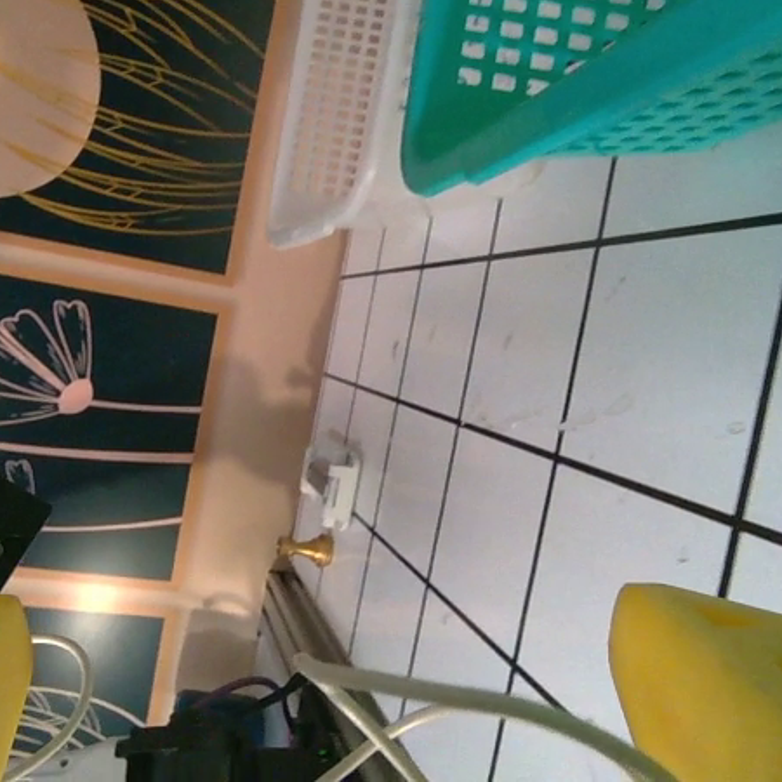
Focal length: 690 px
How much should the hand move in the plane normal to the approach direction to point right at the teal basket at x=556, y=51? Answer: Right: 97 millimetres, up: 66 millimetres.
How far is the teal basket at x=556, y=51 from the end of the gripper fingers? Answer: Approximately 254 millimetres.
